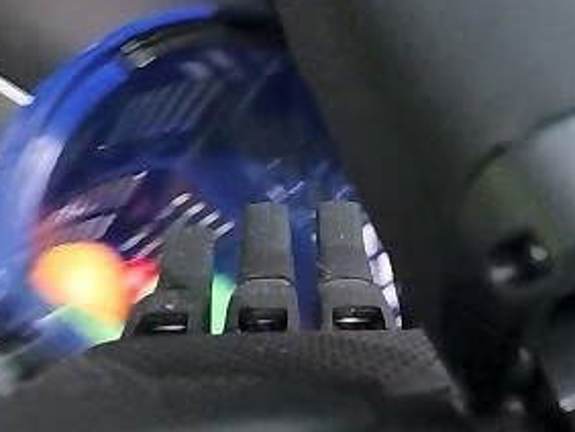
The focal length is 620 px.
please estimate depth for the spot at pixel x=127, y=194
Roughly is fine.
=> ~53 cm
Could you estimate how far the spot at pixel x=223, y=192 is from the camera? Roughly is fine.
=> ~53 cm
ok so the spot at pixel x=160, y=123 and the spot at pixel x=219, y=206, which one is further away from the camera in this shot
=> The spot at pixel x=219, y=206
